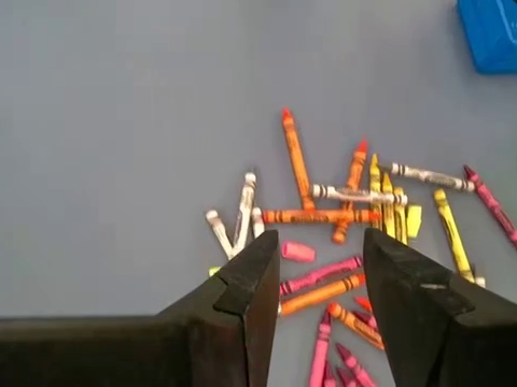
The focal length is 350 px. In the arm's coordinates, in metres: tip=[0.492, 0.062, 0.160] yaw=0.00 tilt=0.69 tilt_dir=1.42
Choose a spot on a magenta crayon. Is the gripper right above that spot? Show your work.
Magenta crayon: at (347, 264)
Spot straight below the gripper: (274, 284)
Offset right in the picture ≈ 0.055 m
Offset up in the picture ≈ 0.015 m
Picture right, in the arm's axes = (cos(yaw), sin(yaw)) = (cos(0.00), sin(0.00)) = (1.000, 0.000)
Picture up, in the arm's axes = (-sin(yaw), cos(yaw)) = (0.000, 1.000)
Move = offset right × picture right + offset up × picture up = 0.055 × (1.000, 0.000) + 0.015 × (0.000, 1.000) = (0.055, 0.015) m
New position = tip + move = (0.492, 0.062) + (0.055, 0.015) = (0.547, 0.077) m
Distance to move = √(0.055² + 0.015²) = 0.057 m
Lined up (within 0.02 m)? 0.057 ≥ 0.02, so no
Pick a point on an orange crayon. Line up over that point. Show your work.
Orange crayon: at (287, 119)
Spot straight below the gripper: (274, 284)
Offset right in the picture ≈ 0.008 m
Offset up in the picture ≈ 0.133 m
Picture right, in the arm's axes = (cos(yaw), sin(yaw)) = (cos(0.00), sin(0.00)) = (1.000, 0.000)
Picture up, in the arm's axes = (-sin(yaw), cos(yaw)) = (0.000, 1.000)
Move = offset right × picture right + offset up × picture up = 0.008 × (1.000, 0.000) + 0.133 × (0.000, 1.000) = (0.008, 0.133) m
New position = tip + move = (0.492, 0.062) + (0.008, 0.133) = (0.500, 0.195) m
Distance to move = √(0.008² + 0.133²) = 0.133 m
Lined up before moving (within 0.02 m)? 0.133 ≥ 0.02, so no
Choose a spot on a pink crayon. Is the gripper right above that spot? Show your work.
Pink crayon: at (488, 199)
Spot straight below the gripper: (274, 284)
Offset right in the picture ≈ 0.186 m
Offset up in the picture ≈ 0.073 m
Picture right, in the arm's axes = (cos(yaw), sin(yaw)) = (cos(0.00), sin(0.00)) = (1.000, 0.000)
Picture up, in the arm's axes = (-sin(yaw), cos(yaw)) = (0.000, 1.000)
Move = offset right × picture right + offset up × picture up = 0.186 × (1.000, 0.000) + 0.073 × (0.000, 1.000) = (0.186, 0.073) m
New position = tip + move = (0.492, 0.062) + (0.186, 0.073) = (0.678, 0.135) m
Distance to move = √(0.186² + 0.073²) = 0.200 m
Lined up (within 0.02 m)? 0.200 ≥ 0.02, so no
